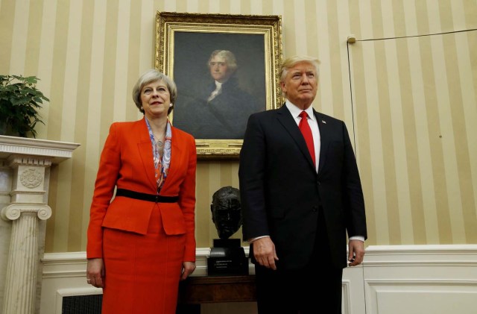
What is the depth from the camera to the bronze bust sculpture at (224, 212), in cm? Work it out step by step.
Opposite edges: (222, 187), (228, 238)
Actual size across the view ≈ 29.3 cm
Size in the image = √((228 − 222)² + (238 − 187)²) = 51 px
Focal length ≈ 380 px
Distance = focal length × actual size / size in the image = 380 × 29.3 / 51 = 218.3 cm
